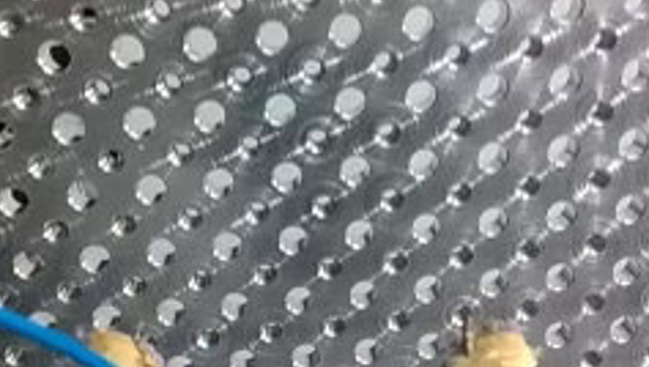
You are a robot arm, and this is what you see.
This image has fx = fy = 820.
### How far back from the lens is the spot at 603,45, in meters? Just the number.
0.234

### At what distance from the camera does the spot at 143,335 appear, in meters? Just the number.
0.252

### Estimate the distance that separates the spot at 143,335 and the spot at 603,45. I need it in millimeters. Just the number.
159

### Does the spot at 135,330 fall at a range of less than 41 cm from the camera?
yes

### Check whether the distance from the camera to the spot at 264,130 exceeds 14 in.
no

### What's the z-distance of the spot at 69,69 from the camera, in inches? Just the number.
8.9

